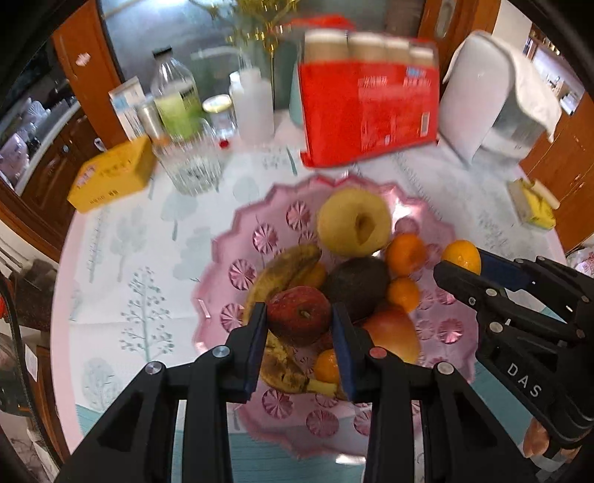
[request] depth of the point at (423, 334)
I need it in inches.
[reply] ~8.0 inches
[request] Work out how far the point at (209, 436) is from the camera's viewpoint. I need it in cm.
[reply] ~4.0 centimeters
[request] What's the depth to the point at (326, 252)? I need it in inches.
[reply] ~8.9 inches
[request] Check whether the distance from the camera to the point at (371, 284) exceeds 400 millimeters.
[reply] no
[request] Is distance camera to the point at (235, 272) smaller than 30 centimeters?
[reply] yes
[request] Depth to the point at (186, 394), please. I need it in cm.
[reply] ~6.2 centimeters
